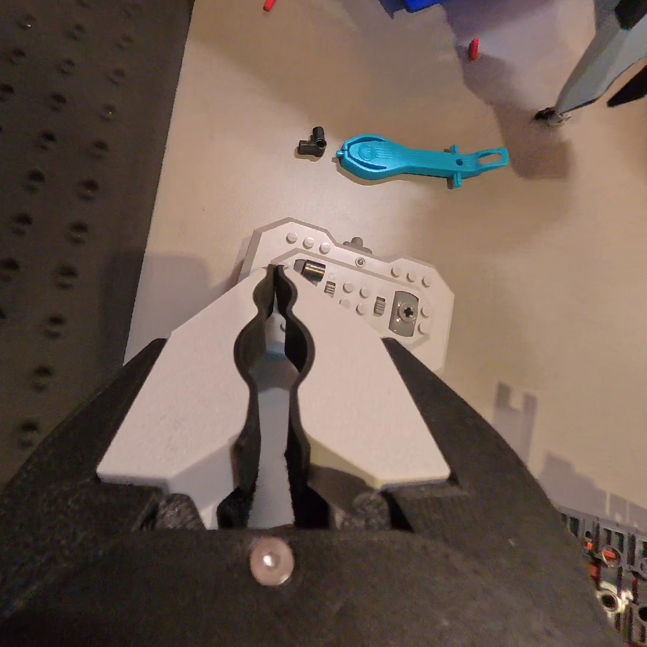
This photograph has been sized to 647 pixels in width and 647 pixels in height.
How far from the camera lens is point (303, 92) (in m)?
0.224

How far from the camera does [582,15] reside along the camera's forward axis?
1.013ft

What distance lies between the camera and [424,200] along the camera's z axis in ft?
0.772

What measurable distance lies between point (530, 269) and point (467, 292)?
49 millimetres

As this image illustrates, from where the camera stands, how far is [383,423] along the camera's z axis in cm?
7.6

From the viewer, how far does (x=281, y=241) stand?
6.52 inches

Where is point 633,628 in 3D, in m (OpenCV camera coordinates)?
(0.114, 0.114, 0.163)

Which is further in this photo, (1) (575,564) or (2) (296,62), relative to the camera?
(2) (296,62)

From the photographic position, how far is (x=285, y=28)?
0.227 m

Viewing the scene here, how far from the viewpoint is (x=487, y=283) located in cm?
23.8

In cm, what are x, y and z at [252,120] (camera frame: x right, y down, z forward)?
(-4.3, -12.1, 21.0)

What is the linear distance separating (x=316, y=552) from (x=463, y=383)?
0.607ft

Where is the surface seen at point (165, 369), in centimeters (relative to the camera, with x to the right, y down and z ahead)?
(-3.7, 1.0, 8.2)

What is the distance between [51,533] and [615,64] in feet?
0.970

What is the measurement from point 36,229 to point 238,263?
0.307ft

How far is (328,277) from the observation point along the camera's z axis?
168 mm

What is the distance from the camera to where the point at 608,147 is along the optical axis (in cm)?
28.9

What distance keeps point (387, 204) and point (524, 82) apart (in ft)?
0.502

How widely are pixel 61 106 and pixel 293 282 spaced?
15.4 centimetres
